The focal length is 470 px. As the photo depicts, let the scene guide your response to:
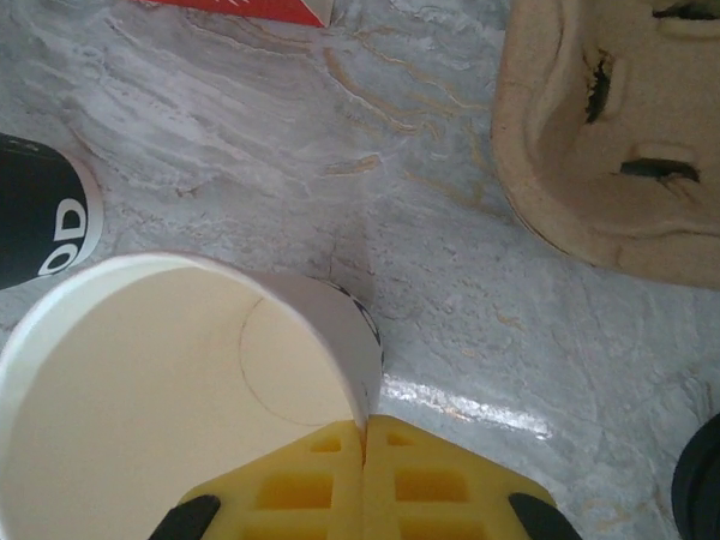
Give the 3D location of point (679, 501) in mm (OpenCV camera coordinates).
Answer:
(123, 89, 179)

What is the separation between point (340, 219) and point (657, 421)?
151 millimetres

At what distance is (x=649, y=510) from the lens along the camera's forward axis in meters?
0.19

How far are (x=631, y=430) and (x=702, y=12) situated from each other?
0.487 feet

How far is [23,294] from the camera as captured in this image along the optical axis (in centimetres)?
25.1

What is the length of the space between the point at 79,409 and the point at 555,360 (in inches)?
6.54

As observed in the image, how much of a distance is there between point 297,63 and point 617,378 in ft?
0.60

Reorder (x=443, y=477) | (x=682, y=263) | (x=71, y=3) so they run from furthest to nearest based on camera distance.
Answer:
(x=71, y=3), (x=682, y=263), (x=443, y=477)

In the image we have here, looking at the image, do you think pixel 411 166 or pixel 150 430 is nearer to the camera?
pixel 150 430

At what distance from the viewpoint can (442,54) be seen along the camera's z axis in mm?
184

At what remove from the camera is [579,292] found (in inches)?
7.22

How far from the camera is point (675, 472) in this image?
183 millimetres

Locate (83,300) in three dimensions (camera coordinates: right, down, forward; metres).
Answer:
(-0.063, 0.007, 0.105)

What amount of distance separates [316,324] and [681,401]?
6.48 inches

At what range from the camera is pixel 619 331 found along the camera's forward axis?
18.2 centimetres

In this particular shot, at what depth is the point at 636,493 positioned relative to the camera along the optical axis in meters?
0.19

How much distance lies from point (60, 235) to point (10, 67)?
10.3cm

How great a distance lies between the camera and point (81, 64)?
224 millimetres

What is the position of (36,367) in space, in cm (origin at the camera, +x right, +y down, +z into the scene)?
(-7.5, 2.3, 10.7)

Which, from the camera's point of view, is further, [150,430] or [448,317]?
[448,317]

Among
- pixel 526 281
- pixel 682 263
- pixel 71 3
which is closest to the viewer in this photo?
pixel 682 263

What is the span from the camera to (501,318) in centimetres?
19.2

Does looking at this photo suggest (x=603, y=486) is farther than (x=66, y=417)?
Yes
